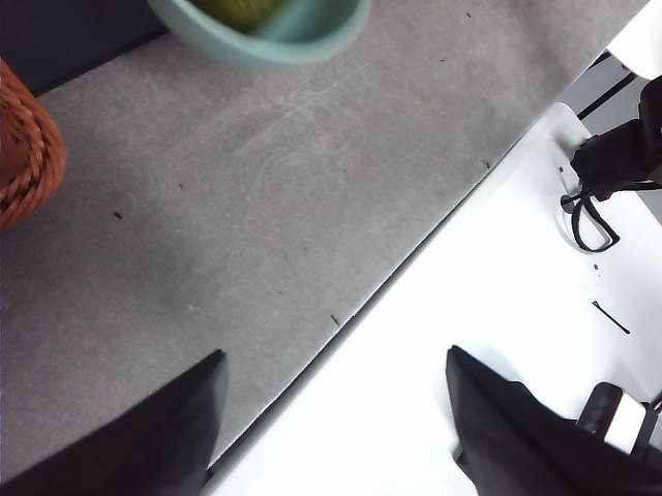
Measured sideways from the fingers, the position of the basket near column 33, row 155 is 144 millimeters left.
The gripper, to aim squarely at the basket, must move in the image up.
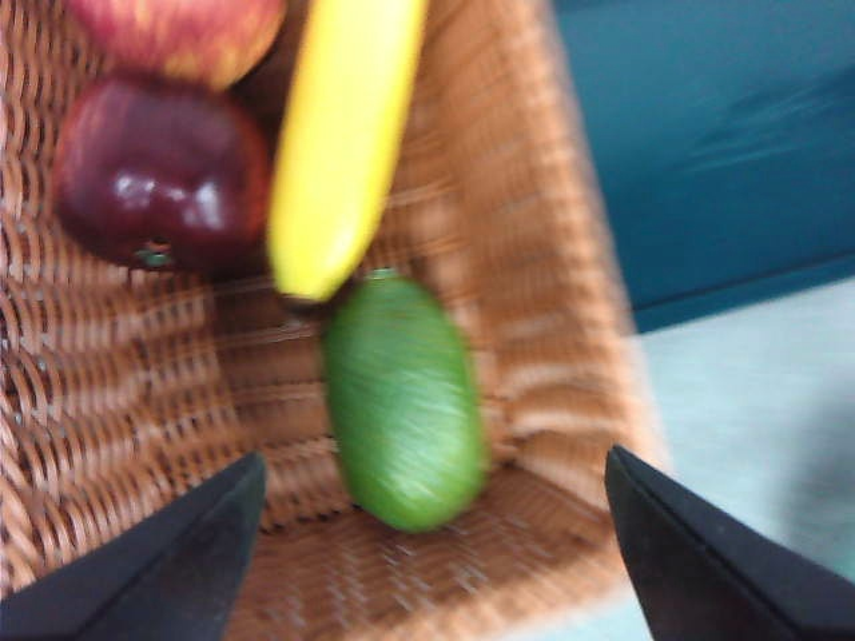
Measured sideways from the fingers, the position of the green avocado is 11 millimeters left.
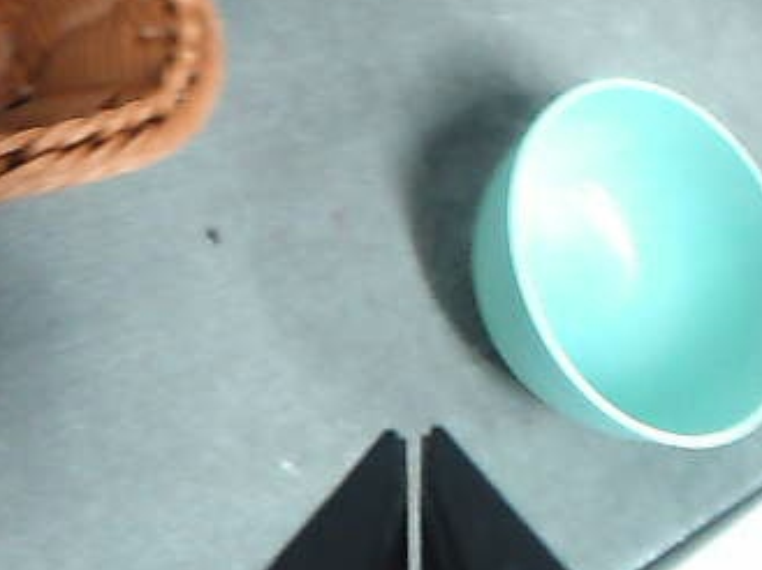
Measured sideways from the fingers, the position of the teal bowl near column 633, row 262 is 83 millimeters right.
